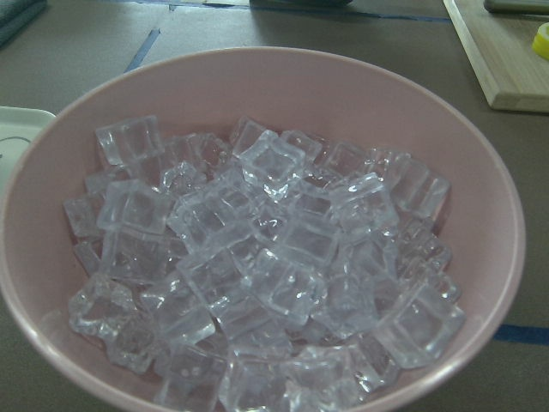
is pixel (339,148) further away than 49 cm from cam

nope

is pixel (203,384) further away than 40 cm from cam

nope

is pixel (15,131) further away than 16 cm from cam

yep

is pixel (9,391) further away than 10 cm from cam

yep

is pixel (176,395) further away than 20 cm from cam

nope

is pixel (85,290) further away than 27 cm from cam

nope

